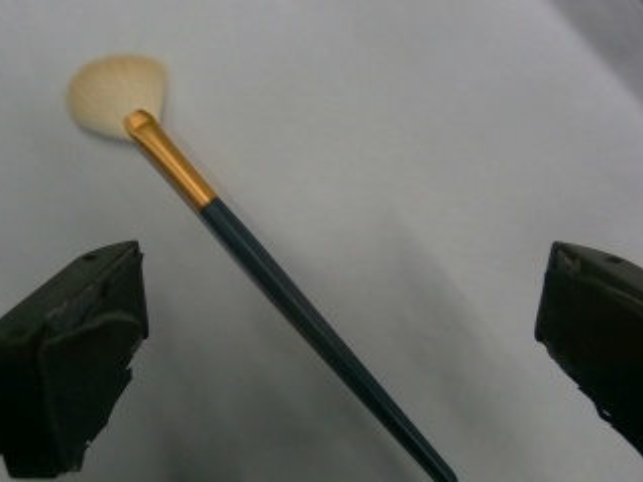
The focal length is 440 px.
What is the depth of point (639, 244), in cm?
13.5
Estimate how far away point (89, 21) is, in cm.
13.8
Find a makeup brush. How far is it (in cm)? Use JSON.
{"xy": [113, 95], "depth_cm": 13.4}
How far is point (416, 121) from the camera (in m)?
0.137
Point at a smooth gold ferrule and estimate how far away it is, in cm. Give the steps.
Position in the image: (147, 133)
Edges: (131, 113), (206, 205)
Size in pixels = √((206 - 131)² + (205 - 113)²) = 119 px
Actual size ≈ 3.6 cm
Depth = focal length × actual size / size in pixels = 440 × 3.6 / 119 = 13.3 cm
